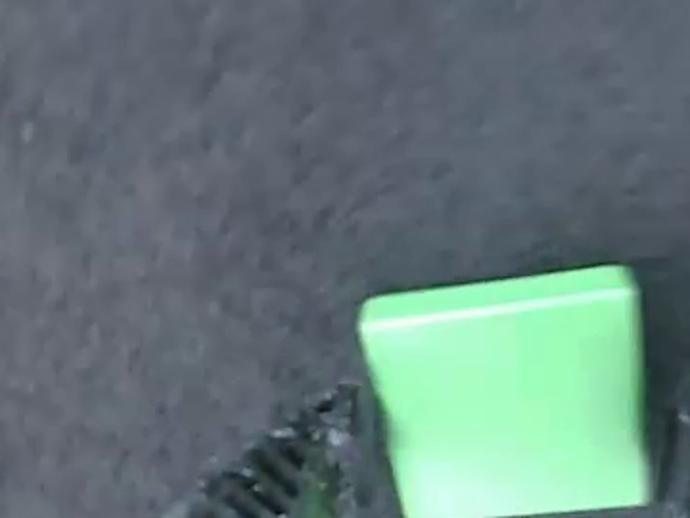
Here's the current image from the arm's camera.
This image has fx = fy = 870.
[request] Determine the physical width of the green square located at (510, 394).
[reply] Approx. 3.6cm.
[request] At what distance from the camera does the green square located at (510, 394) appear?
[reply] Approx. 11.8cm.
